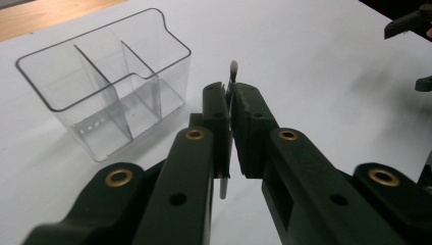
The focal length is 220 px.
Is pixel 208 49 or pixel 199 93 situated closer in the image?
pixel 199 93

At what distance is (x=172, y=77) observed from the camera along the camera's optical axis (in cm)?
22.0

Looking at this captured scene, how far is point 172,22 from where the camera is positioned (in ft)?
1.204

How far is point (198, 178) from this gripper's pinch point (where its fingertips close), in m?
0.052

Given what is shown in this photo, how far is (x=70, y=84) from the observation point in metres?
0.209

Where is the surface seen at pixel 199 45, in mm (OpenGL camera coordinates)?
(-25, 122, -350)

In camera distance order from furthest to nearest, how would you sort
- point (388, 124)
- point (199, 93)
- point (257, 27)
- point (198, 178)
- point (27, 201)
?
point (257, 27)
point (388, 124)
point (199, 93)
point (27, 201)
point (198, 178)

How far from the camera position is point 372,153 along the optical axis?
0.300 meters

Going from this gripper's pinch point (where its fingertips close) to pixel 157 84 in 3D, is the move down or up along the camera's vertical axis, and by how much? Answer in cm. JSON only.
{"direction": "up", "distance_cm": 3.1}

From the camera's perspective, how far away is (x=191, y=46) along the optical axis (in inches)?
13.60

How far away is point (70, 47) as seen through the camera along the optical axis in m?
0.184

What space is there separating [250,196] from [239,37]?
26.3cm

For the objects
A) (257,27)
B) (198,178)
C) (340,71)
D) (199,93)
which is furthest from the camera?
(257,27)

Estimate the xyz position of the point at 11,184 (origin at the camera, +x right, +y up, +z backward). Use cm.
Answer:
(-19.6, -5.9, -21.0)

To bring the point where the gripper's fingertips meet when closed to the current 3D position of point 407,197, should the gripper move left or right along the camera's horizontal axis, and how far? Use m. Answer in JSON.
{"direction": "right", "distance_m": 0.044}

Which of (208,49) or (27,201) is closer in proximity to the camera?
(27,201)

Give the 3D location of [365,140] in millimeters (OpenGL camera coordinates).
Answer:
(210, -25, -309)

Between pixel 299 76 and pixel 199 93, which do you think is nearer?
pixel 199 93

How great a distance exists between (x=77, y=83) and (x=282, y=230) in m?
0.224

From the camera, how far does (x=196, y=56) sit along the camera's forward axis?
33.7 cm

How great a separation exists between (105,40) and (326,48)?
0.367 m

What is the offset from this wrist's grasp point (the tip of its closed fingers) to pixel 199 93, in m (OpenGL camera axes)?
(-0.028, 0.035, -0.195)

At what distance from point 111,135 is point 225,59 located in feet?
0.673

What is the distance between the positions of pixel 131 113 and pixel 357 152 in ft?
0.946

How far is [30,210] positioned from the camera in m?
0.202

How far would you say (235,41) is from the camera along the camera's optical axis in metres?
0.369

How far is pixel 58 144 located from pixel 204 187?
24.5 cm
